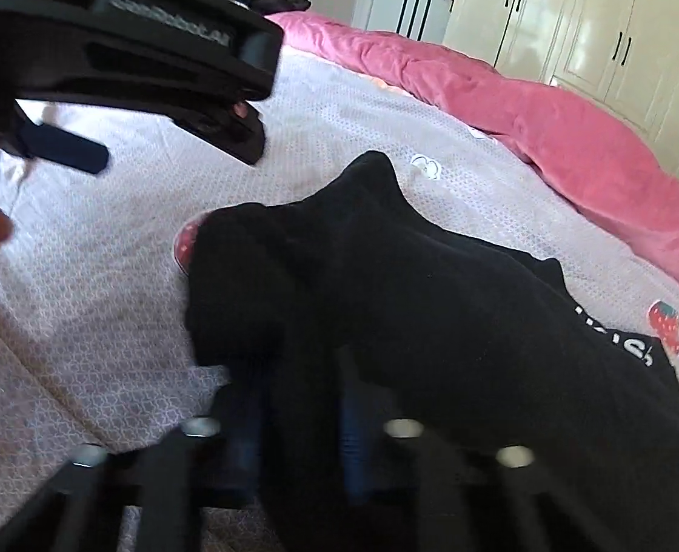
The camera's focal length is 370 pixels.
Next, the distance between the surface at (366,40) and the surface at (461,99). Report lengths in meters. It comes to 0.31 m.
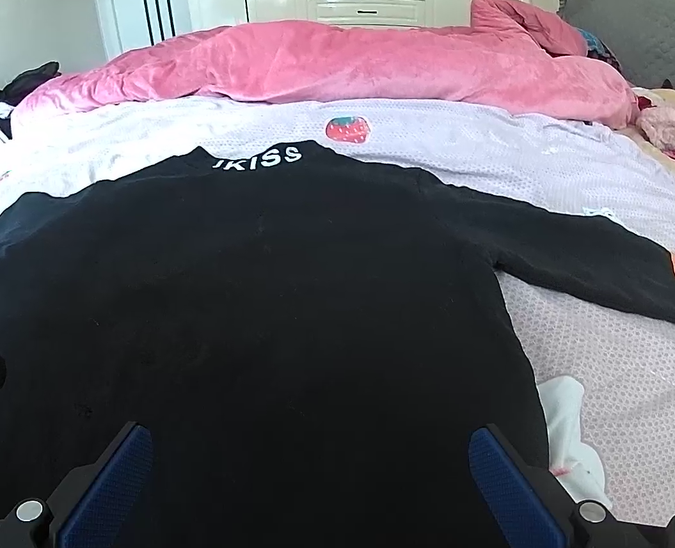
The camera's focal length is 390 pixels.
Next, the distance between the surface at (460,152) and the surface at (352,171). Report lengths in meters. It comes to 0.15 m.
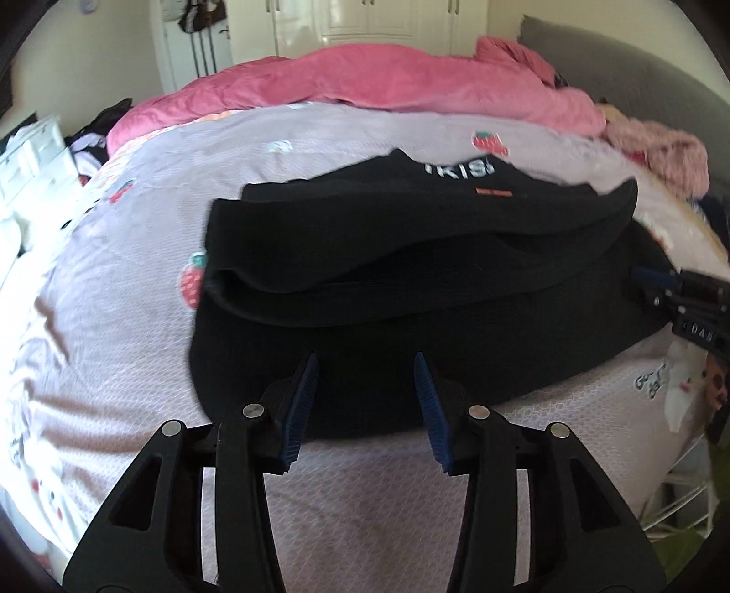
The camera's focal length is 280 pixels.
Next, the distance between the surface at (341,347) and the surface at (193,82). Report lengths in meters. It comes to 1.47 m.
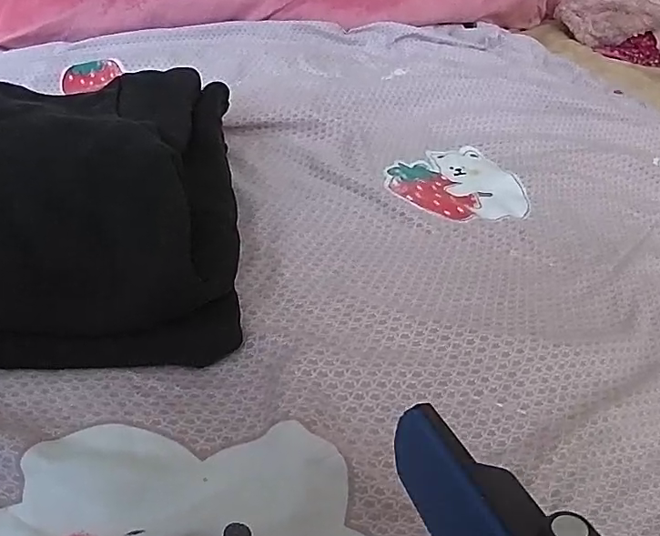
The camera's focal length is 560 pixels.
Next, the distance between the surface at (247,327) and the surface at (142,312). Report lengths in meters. It comes to 0.05 m.
